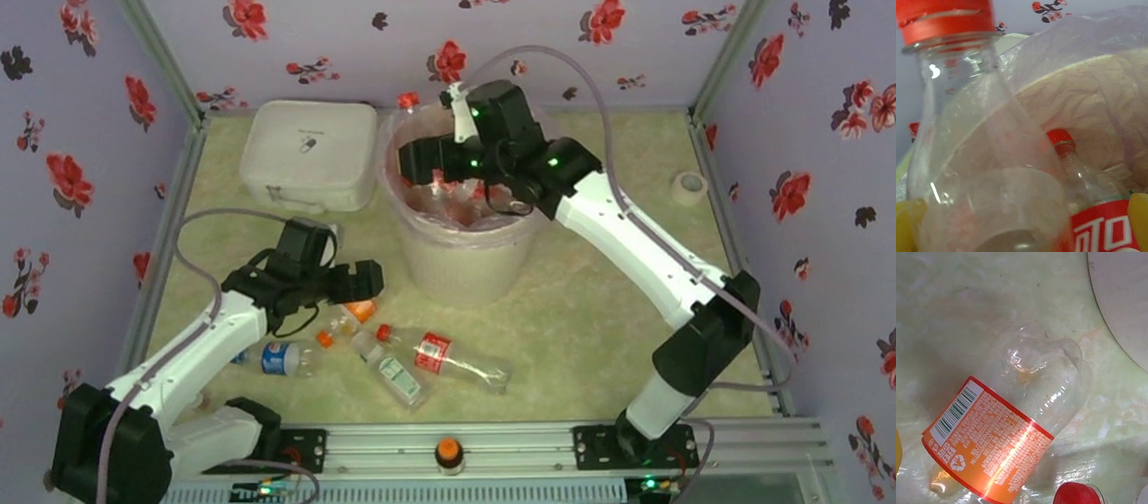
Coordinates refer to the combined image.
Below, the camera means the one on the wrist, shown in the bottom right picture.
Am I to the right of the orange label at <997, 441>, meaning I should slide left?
Yes.
